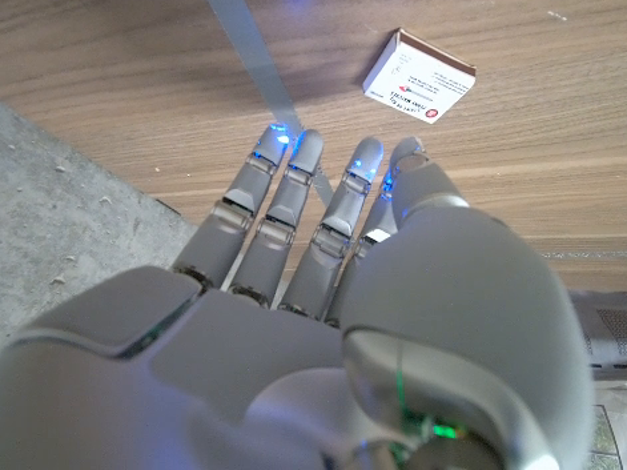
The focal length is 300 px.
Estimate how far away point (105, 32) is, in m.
0.17
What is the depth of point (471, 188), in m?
0.30
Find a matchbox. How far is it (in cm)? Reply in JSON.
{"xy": [419, 76], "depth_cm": 17.3}
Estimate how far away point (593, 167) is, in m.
0.25
